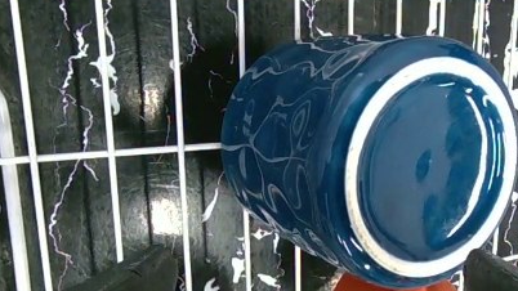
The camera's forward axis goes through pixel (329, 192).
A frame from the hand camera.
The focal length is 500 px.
Please state where the dark blue mug is relative to the camera as three numbers (x, y, z) in mm, using axes x right, y down, z forward.
12, -13, 145

